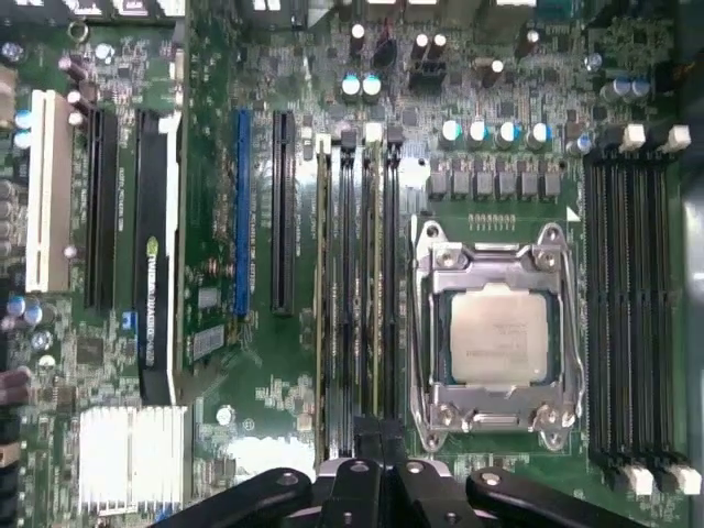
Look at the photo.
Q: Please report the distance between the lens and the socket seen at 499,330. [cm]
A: 19.1 centimetres
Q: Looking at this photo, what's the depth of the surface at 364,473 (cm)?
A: 11.3 centimetres
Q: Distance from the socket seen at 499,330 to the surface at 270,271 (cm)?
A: 10.6 centimetres
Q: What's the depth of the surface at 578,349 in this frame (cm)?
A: 19.6 centimetres
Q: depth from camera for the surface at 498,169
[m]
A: 0.201 metres
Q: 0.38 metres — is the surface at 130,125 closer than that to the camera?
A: yes
